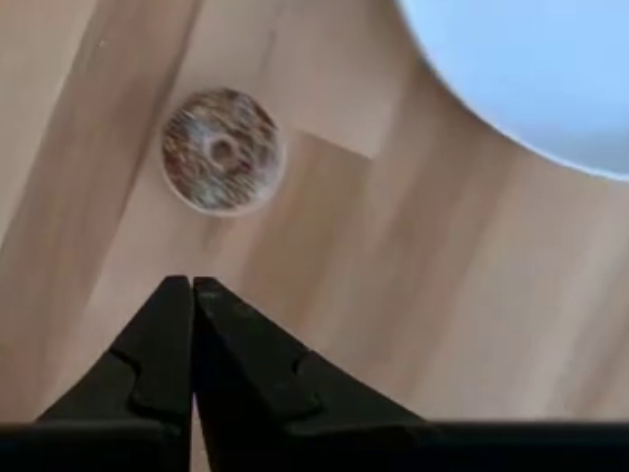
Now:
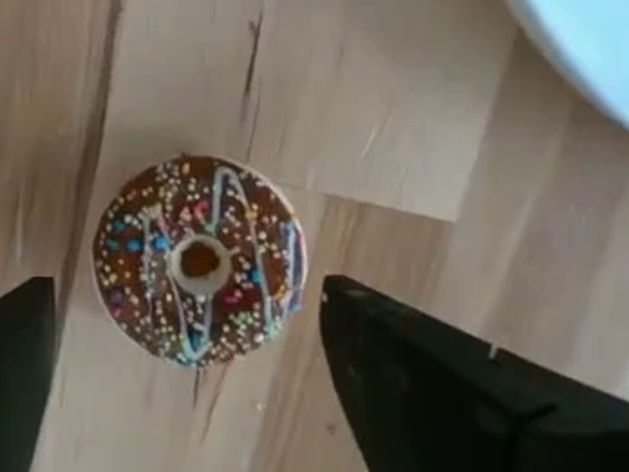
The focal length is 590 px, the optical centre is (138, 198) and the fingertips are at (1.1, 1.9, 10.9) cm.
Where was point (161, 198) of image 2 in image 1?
[208, 104]
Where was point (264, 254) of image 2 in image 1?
[259, 145]
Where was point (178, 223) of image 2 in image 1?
[214, 121]
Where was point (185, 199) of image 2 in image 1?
[220, 108]
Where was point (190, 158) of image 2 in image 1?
[226, 89]
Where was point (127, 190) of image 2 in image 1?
[189, 98]
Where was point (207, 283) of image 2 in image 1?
[225, 157]
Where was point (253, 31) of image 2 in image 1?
[272, 36]
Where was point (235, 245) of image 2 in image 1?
[244, 138]
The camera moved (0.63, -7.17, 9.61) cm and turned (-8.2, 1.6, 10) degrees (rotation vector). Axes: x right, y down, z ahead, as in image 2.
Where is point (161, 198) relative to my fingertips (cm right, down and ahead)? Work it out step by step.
In image 1: (208, 104)
Lens distortion: small
Corrected for the turn = (208, 104) rotated by (8.2, -1.6, -10) degrees = (168, 6)
Parallax in y = 6 - 198 = -192 px
Pixels from centre = 6 - 198 = -192 px
Depth = (focal length * move down - pixels from centre * move ahead) / parallax = (590 * (-7.17) - (-192) * 9.61) / (-192) = (-4230.3 - (-1845.12)) / (-192) = -2385.18 / (-192) = 12.4 cm
Right of the camera = (x - centre x) * depth / focal length = (161 - 138) * 12.4 / 590 = 0.5 cm
Down from the camera = (y - centre y) * depth / focal length = (198 - 198) * 12.4 / 590 = 0.0 cm
Offset = (right, down, depth) - fingertips = (0.5, 0.0, 12.4) - (1.1, 1.9, 10.9) = (-0.6, -1.9, 1.5) cm
Would the fingertips close on that exact spot? no
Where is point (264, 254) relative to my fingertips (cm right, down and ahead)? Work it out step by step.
In image 1: (259, 145)
Lens distortion: small
Corrected for the turn = (259, 145) rotated by (8.2, -1.6, -10) degrees = (226, 40)
Parallax in y = 40 - 254 = -214 px
Pixels from centre = 40 - 198 = -158 px
Depth = (focal length * move down - pixels from centre * move ahead) / parallax = (590 * (-7.17) - (-158) * 9.61) / (-214) = (-4230.3 - (-1518.38)) / (-214) = -2711.92 / (-214) = 12.7 cm
Right of the camera = (x - centre x) * depth / focal length = (264 - 138) * 12.7 / 590 = 2.7 cm
Down from the camera = (y - centre y) * depth / focal length = (254 - 198) * 12.7 / 590 = 1.2 cm
Offset = (right, down, depth) - fingertips = (2.7, 1.2, 12.7) - (1.1, 1.9, 10.9) = (1.6, -0.7, 1.8) cm
Would the fingertips close on that exact spot? no
